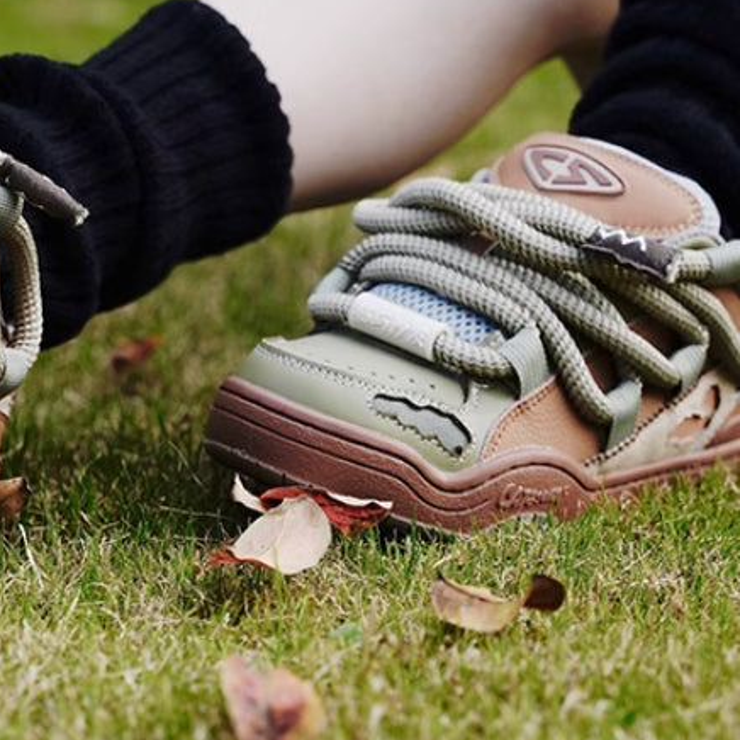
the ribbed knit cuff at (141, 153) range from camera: 126 centimeters.
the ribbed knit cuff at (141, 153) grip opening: 12 centimeters.
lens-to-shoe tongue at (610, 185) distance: 124 centimeters.
